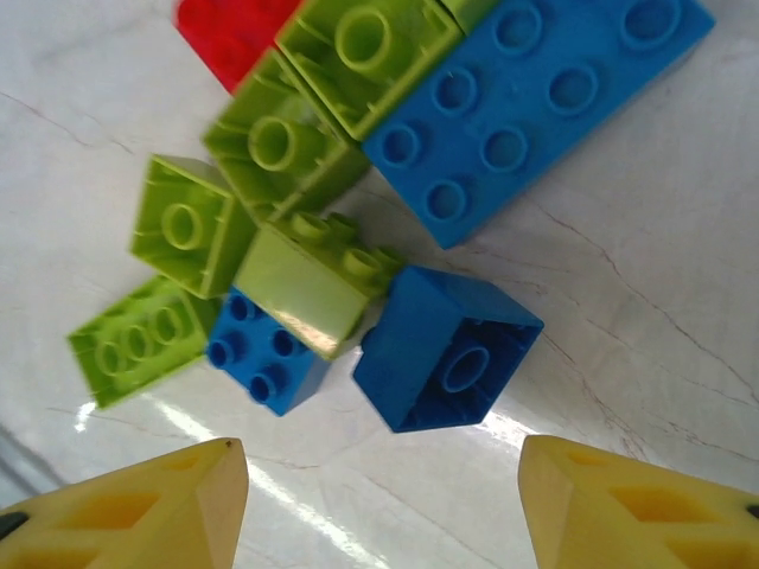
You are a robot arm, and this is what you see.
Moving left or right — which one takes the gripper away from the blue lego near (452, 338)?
Left
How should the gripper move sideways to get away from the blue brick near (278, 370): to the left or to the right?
Right
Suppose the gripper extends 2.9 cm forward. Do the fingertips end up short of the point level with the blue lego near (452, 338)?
No
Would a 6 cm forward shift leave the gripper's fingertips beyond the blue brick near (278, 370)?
Yes
